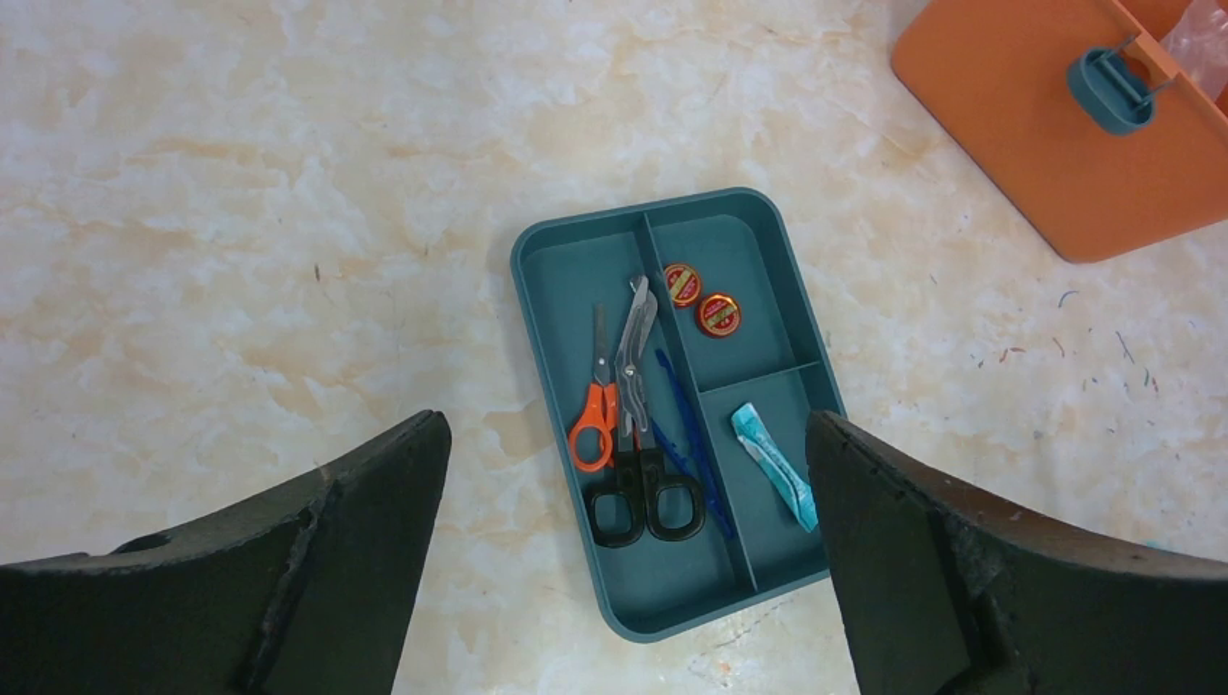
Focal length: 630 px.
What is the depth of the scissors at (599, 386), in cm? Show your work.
True size: about 7.3 cm
Opposite edges: (585, 470), (608, 339)
Size in pixels = sqrt((608 - 585)^2 + (470 - 339)^2) = 133 px
Depth = focal length * true size / size in pixels = 630 * 7.3 / 133 = 34.6 cm
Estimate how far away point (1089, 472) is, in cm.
39.9
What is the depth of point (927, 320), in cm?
39.7
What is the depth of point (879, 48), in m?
0.437
